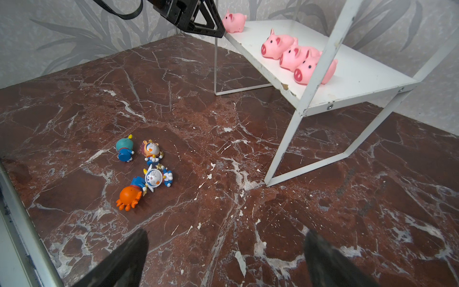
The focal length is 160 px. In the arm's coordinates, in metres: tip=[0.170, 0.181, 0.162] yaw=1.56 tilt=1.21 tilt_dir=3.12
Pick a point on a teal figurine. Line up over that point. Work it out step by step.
Teal figurine: pixel (125, 145)
Going straight down, the gripper lands at: (218, 273)
Error right in the picture ≈ -0.178 m
Error up in the picture ≈ 0.181 m
Picture right, in the arm's axes = (cos(yaw), sin(yaw)) = (cos(1.56), sin(1.56)) = (0.011, 1.000)
Picture up, in the arm's axes = (-sin(yaw), cos(yaw)) = (-1.000, 0.011)
Move = error right × picture right + error up × picture up = -0.178 × (0.011, 1.000) + 0.181 × (-1.000, 0.011) = (-0.183, -0.176) m
Target = tip + move = (0.170, 0.181) + (-0.183, -0.176) = (-0.013, 0.005) m
Distance to move = √((-0.183)² + (-0.176)²) = 0.254 m
Lined up to begin with (within 0.02 m)? 0.254 ≥ 0.02, so no
